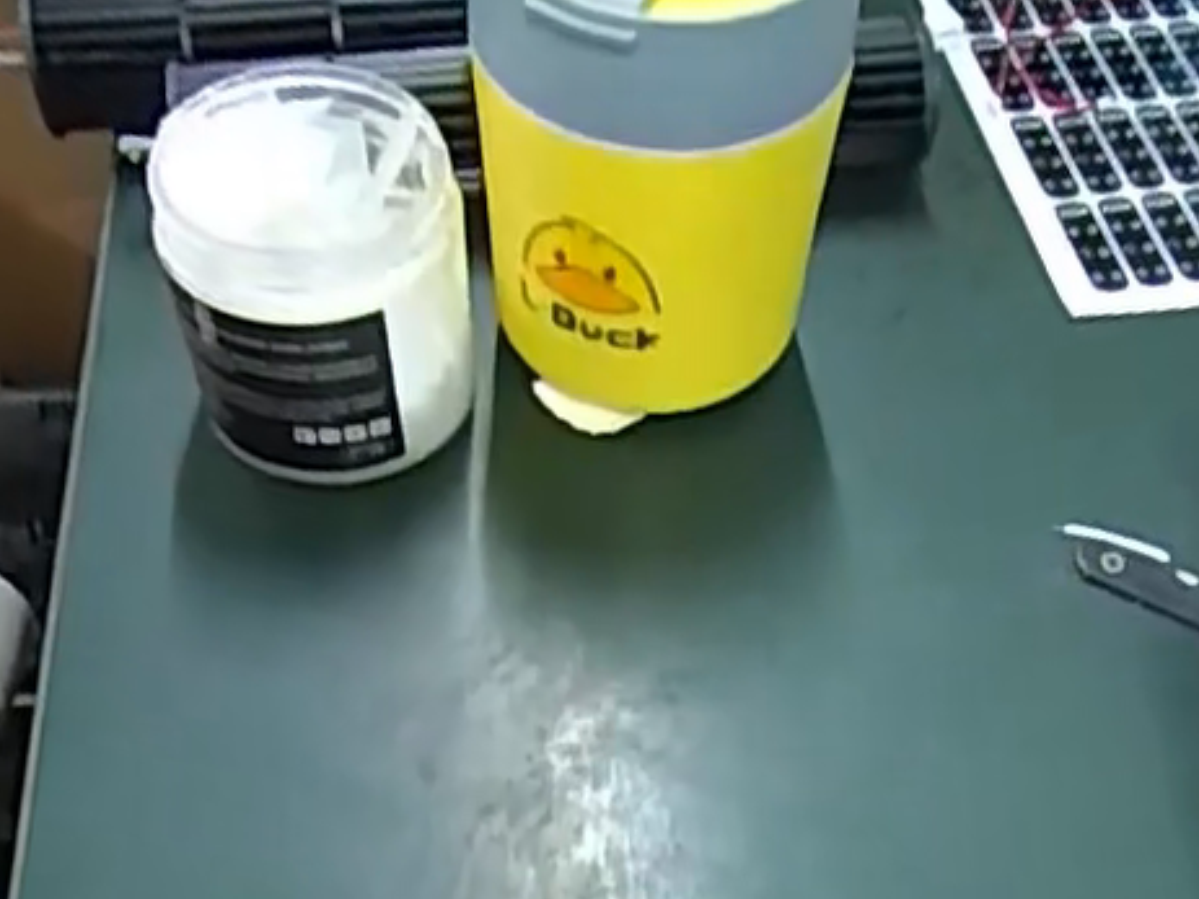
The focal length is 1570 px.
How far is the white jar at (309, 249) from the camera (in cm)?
40.9
